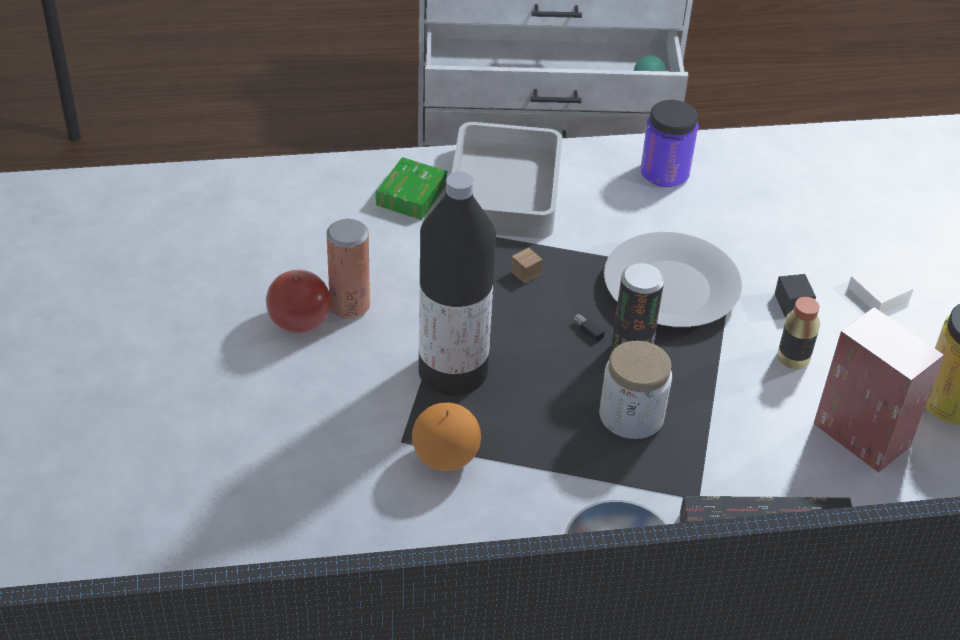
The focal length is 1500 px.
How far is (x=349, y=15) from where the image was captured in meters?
3.831

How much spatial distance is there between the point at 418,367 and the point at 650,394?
0.304m

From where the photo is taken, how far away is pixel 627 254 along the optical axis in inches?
80.19

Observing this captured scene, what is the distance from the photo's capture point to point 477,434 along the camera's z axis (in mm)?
1750

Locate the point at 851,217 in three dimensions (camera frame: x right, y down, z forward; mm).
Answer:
(530, -146, 2135)

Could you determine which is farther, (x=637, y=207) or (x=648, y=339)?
(x=637, y=207)

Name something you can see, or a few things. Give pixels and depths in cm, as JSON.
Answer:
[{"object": "jar", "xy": [635, 389], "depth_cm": 176.0}, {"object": "plate", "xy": [687, 276], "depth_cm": 202.7}]

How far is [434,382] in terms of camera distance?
1856mm

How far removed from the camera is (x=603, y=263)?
6.708ft

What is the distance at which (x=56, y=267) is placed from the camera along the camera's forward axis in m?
2.001

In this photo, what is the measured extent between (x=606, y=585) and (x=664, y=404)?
17.51 inches

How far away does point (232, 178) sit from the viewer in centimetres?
214.4

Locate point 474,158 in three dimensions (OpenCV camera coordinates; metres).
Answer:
(-0.008, -0.236, 2.192)

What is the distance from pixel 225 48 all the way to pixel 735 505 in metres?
2.370

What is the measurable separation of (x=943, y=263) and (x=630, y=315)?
1.683 feet

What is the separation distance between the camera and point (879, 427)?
1.763m

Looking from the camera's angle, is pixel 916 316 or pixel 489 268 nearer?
pixel 489 268

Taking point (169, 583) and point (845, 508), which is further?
point (845, 508)
